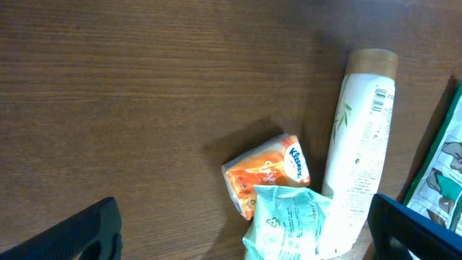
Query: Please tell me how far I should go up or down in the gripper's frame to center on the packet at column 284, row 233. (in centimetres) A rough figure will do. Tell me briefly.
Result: That's 11 cm down, gripper frame.
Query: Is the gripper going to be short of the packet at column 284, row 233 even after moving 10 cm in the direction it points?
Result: No
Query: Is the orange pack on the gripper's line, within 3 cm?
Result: No
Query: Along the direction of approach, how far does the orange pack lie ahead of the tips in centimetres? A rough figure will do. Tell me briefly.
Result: Approx. 11 cm.
